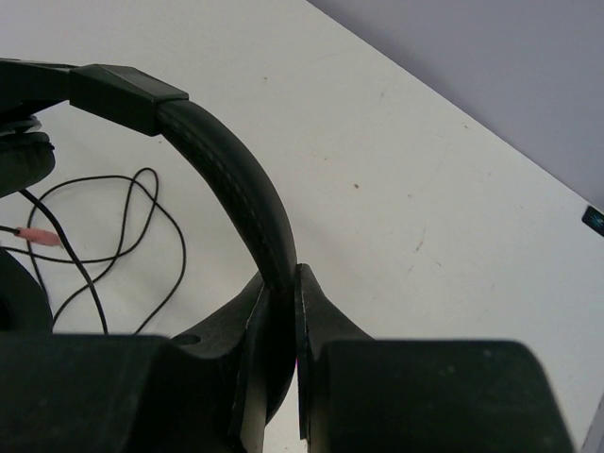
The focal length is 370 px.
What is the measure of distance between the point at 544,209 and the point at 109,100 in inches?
22.57

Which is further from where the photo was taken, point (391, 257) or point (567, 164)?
point (567, 164)

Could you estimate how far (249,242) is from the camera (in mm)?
109

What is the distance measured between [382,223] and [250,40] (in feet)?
1.121

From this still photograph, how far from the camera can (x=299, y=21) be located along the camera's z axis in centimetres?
58.0

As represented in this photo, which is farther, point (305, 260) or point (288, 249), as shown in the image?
point (305, 260)

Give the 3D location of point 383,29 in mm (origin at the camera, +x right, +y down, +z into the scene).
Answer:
(124, -310, 561)

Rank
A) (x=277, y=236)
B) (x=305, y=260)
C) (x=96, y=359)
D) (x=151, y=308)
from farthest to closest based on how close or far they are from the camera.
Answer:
1. (x=305, y=260)
2. (x=151, y=308)
3. (x=277, y=236)
4. (x=96, y=359)

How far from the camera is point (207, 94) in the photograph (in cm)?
51.1

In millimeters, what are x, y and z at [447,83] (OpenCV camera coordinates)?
(219, -224, 552)

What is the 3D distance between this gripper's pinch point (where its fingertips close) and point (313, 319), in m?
0.055

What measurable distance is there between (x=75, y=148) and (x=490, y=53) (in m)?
0.547

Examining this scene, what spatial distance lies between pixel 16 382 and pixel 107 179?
0.478m

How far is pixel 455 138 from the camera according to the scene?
1.771ft

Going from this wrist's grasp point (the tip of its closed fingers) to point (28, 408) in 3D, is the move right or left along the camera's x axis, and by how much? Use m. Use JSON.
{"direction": "left", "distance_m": 0.016}

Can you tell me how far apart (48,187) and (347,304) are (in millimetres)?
383

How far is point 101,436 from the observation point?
0.092 ft

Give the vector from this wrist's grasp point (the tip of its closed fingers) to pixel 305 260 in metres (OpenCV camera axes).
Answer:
(0.010, 0.018, 0.297)

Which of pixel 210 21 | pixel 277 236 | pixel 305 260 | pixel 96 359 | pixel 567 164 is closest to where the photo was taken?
pixel 96 359

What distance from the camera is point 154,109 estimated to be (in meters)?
0.099

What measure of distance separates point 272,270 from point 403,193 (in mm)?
416

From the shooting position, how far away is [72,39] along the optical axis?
51.3 centimetres

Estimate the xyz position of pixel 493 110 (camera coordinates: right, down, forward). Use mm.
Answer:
(278, -177, 534)

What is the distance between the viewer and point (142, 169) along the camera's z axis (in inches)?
18.09

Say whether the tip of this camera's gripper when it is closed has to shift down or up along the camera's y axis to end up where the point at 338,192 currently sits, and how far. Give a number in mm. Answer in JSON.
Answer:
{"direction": "up", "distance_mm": 69}

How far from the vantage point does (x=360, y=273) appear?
1.479 feet

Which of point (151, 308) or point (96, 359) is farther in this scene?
point (151, 308)
